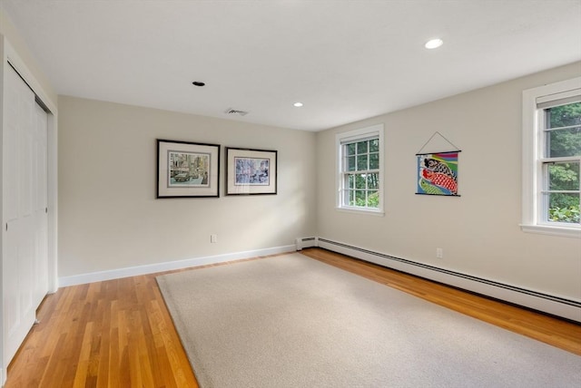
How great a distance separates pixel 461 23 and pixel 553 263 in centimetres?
242

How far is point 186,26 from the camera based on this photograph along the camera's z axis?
2.03 metres

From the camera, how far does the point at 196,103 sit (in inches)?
151

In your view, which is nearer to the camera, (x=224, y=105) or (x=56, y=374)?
(x=56, y=374)

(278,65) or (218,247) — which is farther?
(218,247)

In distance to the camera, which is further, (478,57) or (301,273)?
(301,273)

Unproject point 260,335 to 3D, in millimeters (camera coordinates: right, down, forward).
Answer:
(-246, 1187, 2350)

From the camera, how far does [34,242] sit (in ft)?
8.78

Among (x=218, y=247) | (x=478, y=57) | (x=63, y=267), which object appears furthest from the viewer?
(x=218, y=247)

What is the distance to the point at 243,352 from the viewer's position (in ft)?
6.95

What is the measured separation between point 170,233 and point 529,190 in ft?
14.7

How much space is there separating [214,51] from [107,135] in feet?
7.55

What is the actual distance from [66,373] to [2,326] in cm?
49

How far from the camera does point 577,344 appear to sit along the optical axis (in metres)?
2.21

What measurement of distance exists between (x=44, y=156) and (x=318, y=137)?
4.29 meters

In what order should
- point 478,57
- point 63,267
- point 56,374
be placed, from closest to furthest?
point 56,374, point 478,57, point 63,267

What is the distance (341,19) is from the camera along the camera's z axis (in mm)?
1942

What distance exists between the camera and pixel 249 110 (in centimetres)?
416

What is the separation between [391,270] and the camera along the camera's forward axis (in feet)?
13.8

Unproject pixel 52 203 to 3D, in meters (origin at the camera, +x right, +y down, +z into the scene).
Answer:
(-2.79, 0.11, 3.29)

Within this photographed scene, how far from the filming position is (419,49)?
236cm

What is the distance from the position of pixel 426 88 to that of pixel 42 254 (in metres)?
4.61

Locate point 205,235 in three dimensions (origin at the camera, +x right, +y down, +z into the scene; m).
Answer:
(-1.36, 0.66, 4.51)
